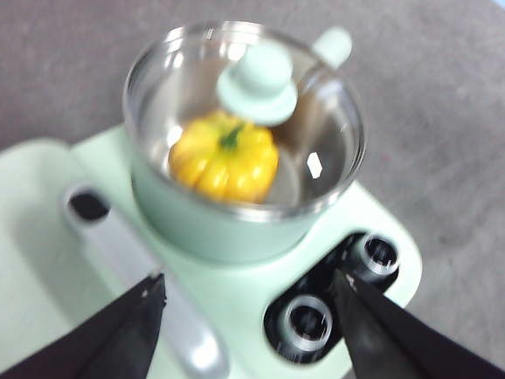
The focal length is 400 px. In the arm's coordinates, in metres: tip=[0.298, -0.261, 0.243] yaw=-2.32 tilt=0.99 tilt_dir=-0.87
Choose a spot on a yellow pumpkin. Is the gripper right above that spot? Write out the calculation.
Yellow pumpkin: at (224, 156)
Spot straight below the gripper: (220, 355)
Offset right in the image ≈ -0.002 m
Offset up in the image ≈ 0.133 m
Image right, in the arm's axes = (cos(yaw), sin(yaw)) = (cos(-2.32), sin(-2.32)) = (-0.681, -0.732)
Image up, in the arm's axes = (-sin(yaw), cos(yaw)) = (0.732, -0.681)
Move = offset right * image right + offset up * image up = -0.002 * (-0.681, -0.732) + 0.133 * (0.732, -0.681) = (0.099, -0.089) m
New position = tip + move = (0.298, -0.261) + (0.099, -0.089) = (0.397, -0.350) m
Length of the move = sqrt(0.099^2 + (-0.089)^2) = 0.133 m
Lined up (within 0.02 m)? 0.133 >= 0.02, so no
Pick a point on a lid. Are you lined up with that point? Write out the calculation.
Lid: at (259, 83)
Spot straight below the gripper: (220, 355)
Offset right in the image ≈ 0.009 m
Offset up in the image ≈ 0.130 m
Image right, in the arm's axes = (cos(yaw), sin(yaw)) = (cos(-2.32), sin(-2.32)) = (-0.681, -0.732)
Image up, in the arm's axes = (-sin(yaw), cos(yaw)) = (0.732, -0.681)
Move = offset right * image right + offset up * image up = 0.009 * (-0.681, -0.732) + 0.130 * (0.732, -0.681) = (0.089, -0.095) m
New position = tip + move = (0.298, -0.261) + (0.089, -0.095) = (0.387, -0.356) m
Length of the move = sqrt(0.089^2 + (-0.095)^2) = 0.130 m
Lined up (within 0.02 m)? 0.130 >= 0.02, so no
